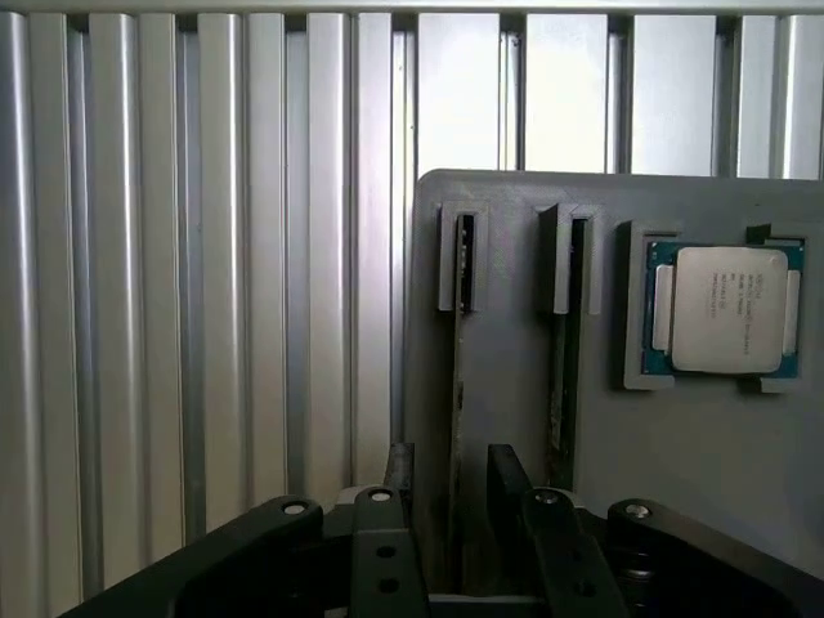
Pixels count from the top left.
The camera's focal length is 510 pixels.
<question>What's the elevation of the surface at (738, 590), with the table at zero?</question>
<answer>11.0cm</answer>
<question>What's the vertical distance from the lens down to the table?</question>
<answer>18.9cm</answer>
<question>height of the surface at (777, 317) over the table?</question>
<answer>2.1cm</answer>
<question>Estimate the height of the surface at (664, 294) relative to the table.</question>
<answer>2.0cm</answer>
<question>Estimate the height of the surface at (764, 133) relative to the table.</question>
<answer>0.0cm</answer>
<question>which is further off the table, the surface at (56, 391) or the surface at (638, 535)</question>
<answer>The surface at (638, 535)</answer>
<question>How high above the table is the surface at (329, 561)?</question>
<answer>9.2cm</answer>
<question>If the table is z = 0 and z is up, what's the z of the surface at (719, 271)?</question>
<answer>2.1cm</answer>
